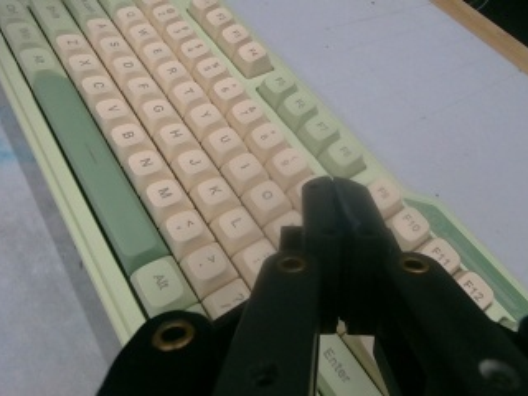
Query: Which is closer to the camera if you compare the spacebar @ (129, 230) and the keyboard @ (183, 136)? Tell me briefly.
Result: It looks like the spacebar is nearer.
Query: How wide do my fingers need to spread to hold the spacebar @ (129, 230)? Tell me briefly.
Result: 1.7 centimeters wide.
